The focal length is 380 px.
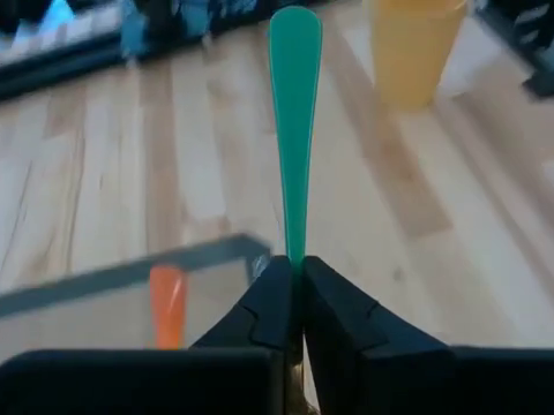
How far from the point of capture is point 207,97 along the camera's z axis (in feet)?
1.434

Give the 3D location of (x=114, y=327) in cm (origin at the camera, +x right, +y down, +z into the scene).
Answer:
(-13.3, 9.9, 30.0)

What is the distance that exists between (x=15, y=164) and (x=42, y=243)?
0.143m

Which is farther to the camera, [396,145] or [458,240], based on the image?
[396,145]

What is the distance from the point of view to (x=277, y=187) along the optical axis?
34.8cm

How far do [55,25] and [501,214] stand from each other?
697 millimetres

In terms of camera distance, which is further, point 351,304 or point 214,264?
point 214,264

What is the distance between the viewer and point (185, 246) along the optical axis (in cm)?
33.0

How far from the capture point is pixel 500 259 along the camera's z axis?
27.5 cm

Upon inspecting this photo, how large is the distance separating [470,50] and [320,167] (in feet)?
0.705

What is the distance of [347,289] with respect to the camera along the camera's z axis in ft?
0.271

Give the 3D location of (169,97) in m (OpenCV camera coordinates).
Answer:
(-0.132, -0.135, 0.453)

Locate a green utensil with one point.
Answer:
(293,115)

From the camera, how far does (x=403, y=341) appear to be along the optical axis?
61mm

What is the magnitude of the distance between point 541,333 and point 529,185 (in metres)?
0.119

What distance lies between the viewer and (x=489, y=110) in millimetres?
352

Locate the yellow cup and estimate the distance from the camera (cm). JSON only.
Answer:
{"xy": [412, 46], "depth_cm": 30.4}

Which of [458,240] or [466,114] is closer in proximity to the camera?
[458,240]

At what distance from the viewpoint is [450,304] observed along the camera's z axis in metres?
0.264
